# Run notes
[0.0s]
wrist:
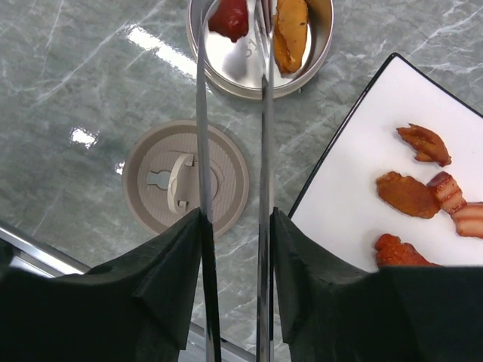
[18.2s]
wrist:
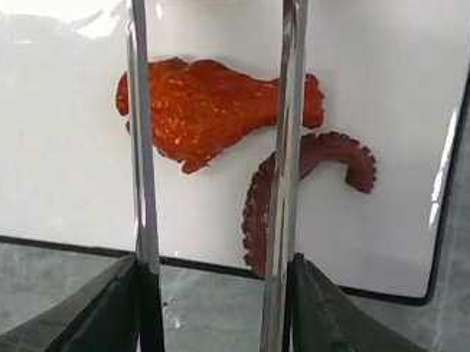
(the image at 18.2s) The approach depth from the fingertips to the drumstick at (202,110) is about 6.4 centimetres.
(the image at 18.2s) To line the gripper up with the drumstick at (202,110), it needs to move 0.6 centimetres to the left.
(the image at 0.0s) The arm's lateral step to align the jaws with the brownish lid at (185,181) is 5.2 centimetres to the left.
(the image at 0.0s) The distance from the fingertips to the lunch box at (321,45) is 16.4 centimetres.
